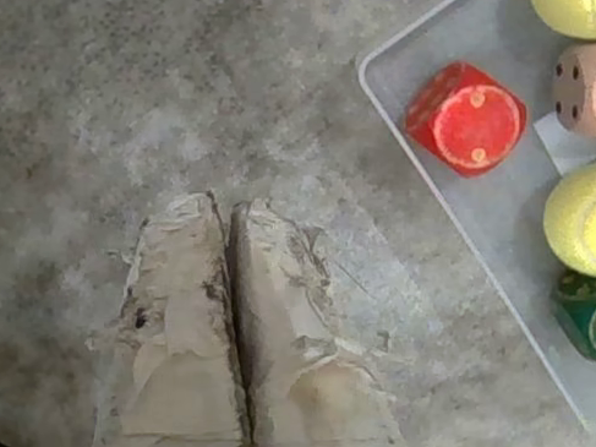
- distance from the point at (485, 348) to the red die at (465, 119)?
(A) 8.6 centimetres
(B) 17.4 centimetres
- (B) 17.4 centimetres
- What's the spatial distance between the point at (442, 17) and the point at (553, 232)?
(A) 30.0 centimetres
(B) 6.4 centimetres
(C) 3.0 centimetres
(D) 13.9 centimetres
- (D) 13.9 centimetres
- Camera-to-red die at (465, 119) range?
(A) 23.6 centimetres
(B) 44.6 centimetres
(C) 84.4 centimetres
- (B) 44.6 centimetres
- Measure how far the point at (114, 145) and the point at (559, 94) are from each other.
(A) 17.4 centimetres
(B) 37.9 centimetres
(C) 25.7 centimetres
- (C) 25.7 centimetres
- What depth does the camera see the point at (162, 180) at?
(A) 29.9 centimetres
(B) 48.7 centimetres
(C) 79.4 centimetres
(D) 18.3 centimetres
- (B) 48.7 centimetres
